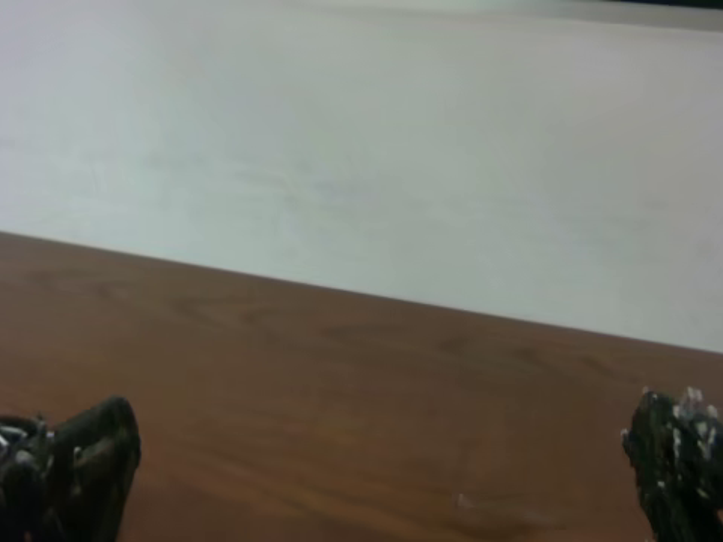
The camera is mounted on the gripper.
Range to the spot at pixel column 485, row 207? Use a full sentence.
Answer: The camera is separated from the spot at pixel column 485, row 207 by 58.0 centimeters.
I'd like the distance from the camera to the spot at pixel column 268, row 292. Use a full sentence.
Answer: The distance from the camera to the spot at pixel column 268, row 292 is 64.3 centimeters.
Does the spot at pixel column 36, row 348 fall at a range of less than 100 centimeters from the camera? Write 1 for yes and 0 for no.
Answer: 1
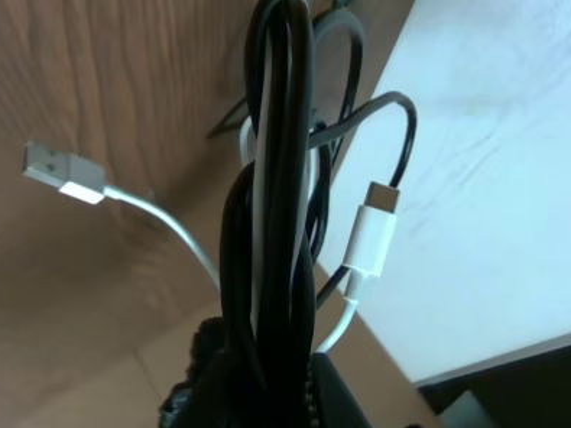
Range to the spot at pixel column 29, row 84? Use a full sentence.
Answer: The camera is separated from the spot at pixel column 29, row 84 by 27.0 centimeters.
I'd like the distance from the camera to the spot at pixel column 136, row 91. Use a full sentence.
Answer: The distance from the camera to the spot at pixel column 136, row 91 is 33.2 centimeters.
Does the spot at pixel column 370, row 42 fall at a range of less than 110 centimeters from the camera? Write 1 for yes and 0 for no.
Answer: 1
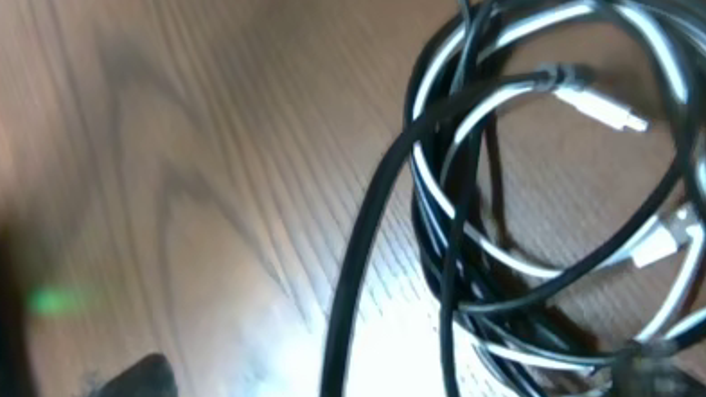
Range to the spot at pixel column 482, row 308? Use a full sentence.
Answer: The camera is separated from the spot at pixel column 482, row 308 by 20.3 centimeters.
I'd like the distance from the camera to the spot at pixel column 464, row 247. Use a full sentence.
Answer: The distance from the camera to the spot at pixel column 464, row 247 is 21.7 centimeters.
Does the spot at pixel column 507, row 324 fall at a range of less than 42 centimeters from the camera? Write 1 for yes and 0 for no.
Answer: 1
